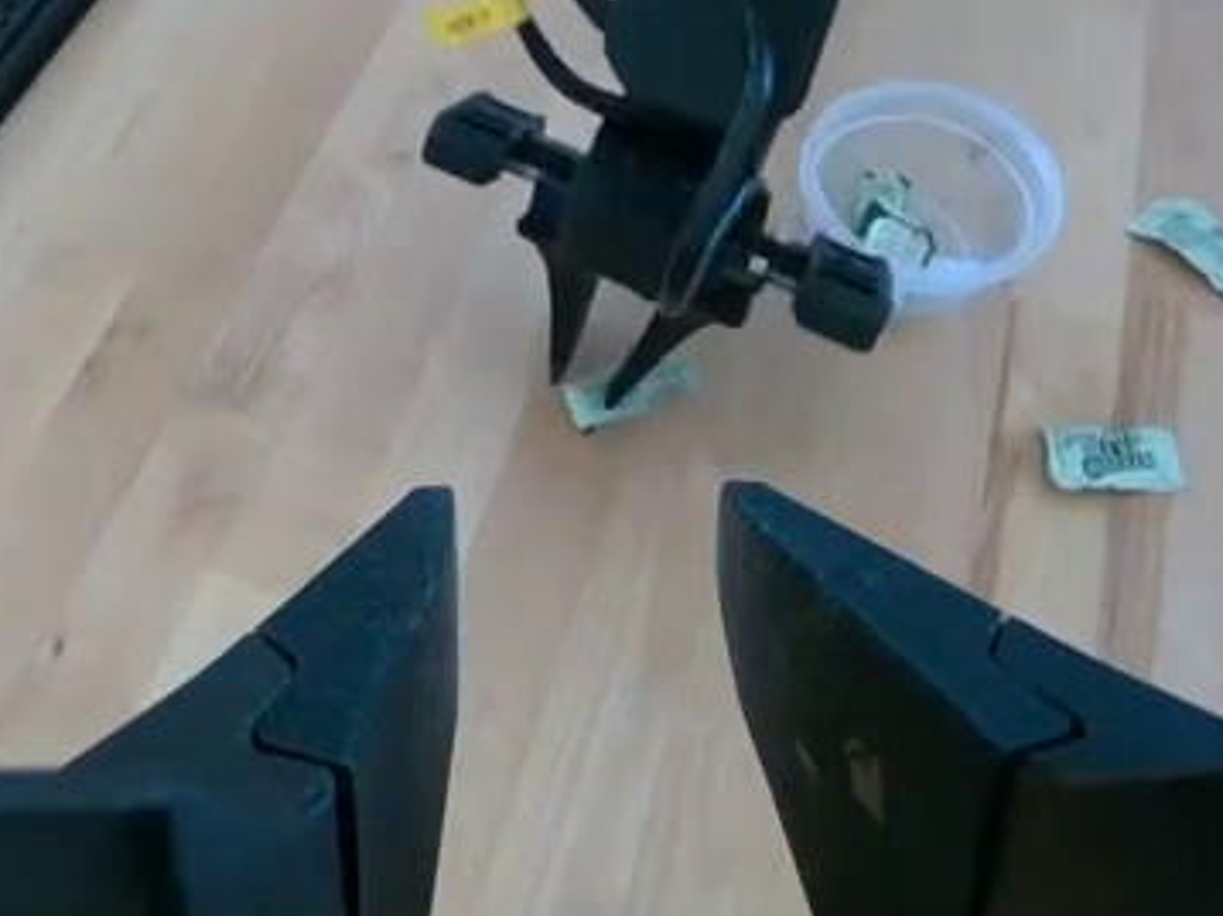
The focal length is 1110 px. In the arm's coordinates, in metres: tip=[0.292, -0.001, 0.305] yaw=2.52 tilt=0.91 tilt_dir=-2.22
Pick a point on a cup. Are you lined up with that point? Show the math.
Cup: at (930, 196)
Where the gripper would land if lowered straight down: (486, 873)
Offset right in the picture ≈ 0.204 m
Offset up in the picture ≈ 0.274 m
Picture right, in the arm's axes = (cos(yaw), sin(yaw)) = (cos(2.52), sin(2.52)) = (-0.813, 0.582)
Picture up, in the arm's axes = (-sin(yaw), cos(yaw)) = (-0.582, -0.813)
Move = offset right × picture right + offset up × picture up = 0.204 × (-0.813, 0.582) + 0.274 × (-0.582, -0.813) = (-0.325, -0.104) m
Goal = tip + move = (0.292, -0.001) + (-0.325, -0.104) = (-0.033, -0.105) m
Length of the move = √((-0.325)² + (-0.104)²) = 0.341 m
Lined up (within 0.02 m)? 0.341 ≥ 0.02, so no
